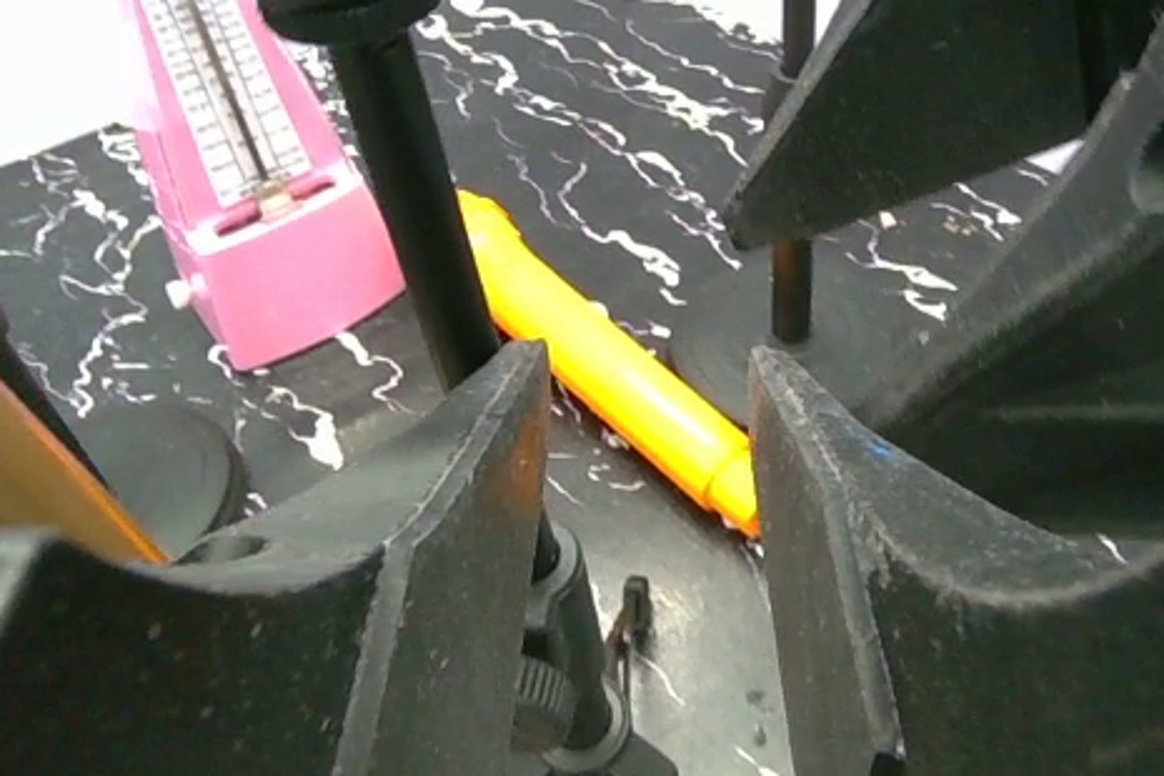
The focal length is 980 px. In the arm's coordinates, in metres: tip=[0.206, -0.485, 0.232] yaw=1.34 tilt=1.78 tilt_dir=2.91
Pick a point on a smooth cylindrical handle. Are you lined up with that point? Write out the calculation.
Smooth cylindrical handle: pixel (682, 434)
Spot straight below the gripper: (669, 740)
Offset right in the image ≈ 0.004 m
Offset up in the image ≈ 0.147 m
Image right, in the arm's axes = (cos(yaw), sin(yaw)) = (cos(1.34), sin(1.34)) = (0.229, 0.973)
Image up, in the arm's axes = (-sin(yaw), cos(yaw)) = (-0.973, 0.229)
Move = offset right · image right + offset up · image up = 0.004 · (0.229, 0.973) + 0.147 · (-0.973, 0.229) = (-0.142, 0.038) m
New position = tip + move = (0.206, -0.485) + (-0.142, 0.038) = (0.064, -0.447) m
Length of the move = √((-0.142)² + 0.038²) = 0.147 m
Lined up (within 0.02 m)? 0.147 ≥ 0.02, so no
